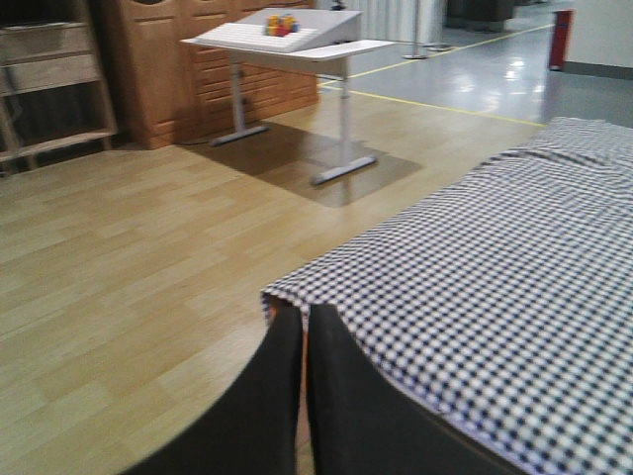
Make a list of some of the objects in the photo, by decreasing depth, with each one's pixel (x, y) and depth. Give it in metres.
- wooden cabinet: [53, 91], 3.223 m
- wooden cabinet: [167, 90], 3.177 m
- white adjustable desk: [332, 59], 2.372 m
- black and white checkered tablecloth: [499, 301], 0.865 m

